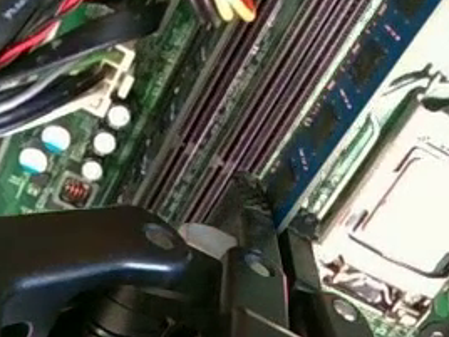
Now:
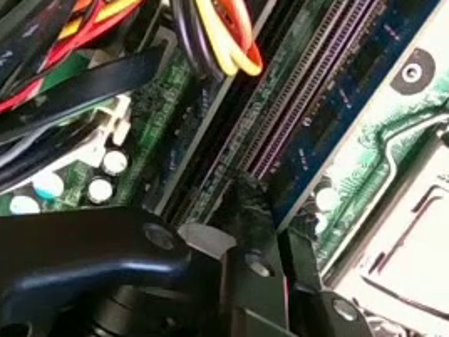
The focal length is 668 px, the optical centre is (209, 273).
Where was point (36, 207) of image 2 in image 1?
[44, 162]
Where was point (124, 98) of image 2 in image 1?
[129, 52]
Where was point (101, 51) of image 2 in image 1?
[109, 7]
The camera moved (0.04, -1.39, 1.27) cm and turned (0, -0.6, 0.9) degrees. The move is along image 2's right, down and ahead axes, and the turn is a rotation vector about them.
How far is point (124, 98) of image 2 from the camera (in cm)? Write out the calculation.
Same point in image 1: (129, 52)
Lens distortion: small
With the camera's turn undone = (129, 52) rotated by (0, 0.6, -0.9) degrees = (133, 53)
Disparity in y = 53 - 98 = -45 px
Pixels from centre = 53 - 273 = -220 px
Depth = (focal length × move down - pixels from centre × move ahead) / disparity = (668 × (-1.39) - (-220) × 1.27) / (-45) = (-928.52 - (-279.4)) / (-45) = -649.12 / (-45) = 14.4 cm
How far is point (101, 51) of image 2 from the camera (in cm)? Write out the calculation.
Same point in image 1: (109, 7)
Lens distortion: small
With the camera's turn undone = (109, 7) rotated by (0, 0.6, -0.9) degrees = (112, 9)
Disparity in y = 9 - 51 = -42 px
Pixels from centre = 9 - 273 = -264 px
Depth = (focal length × move down - pixels from centre × move ahead) / disparity = (668 × (-1.39) - (-264) × 1.27) / (-42) = (-928.52 - (-335.28)) / (-42) = -593.24 / (-42) = 14.1 cm
